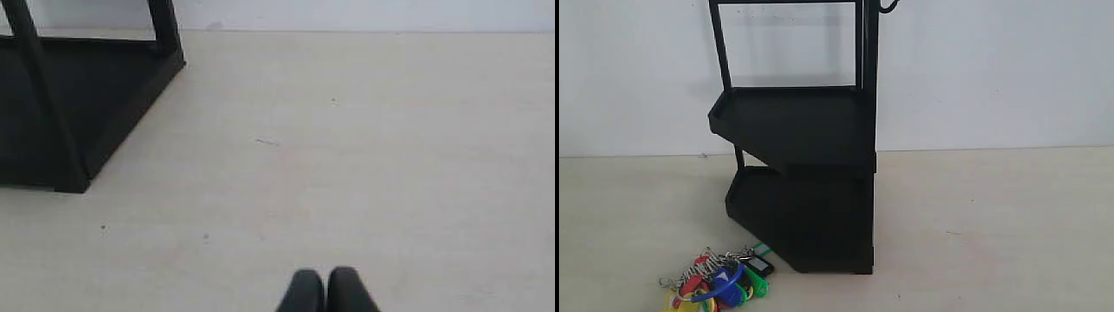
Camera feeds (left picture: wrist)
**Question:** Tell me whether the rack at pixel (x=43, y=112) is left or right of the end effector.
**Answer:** Left.

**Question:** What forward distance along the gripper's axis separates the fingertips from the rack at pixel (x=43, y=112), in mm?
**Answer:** About 298 millimeters along the axis.

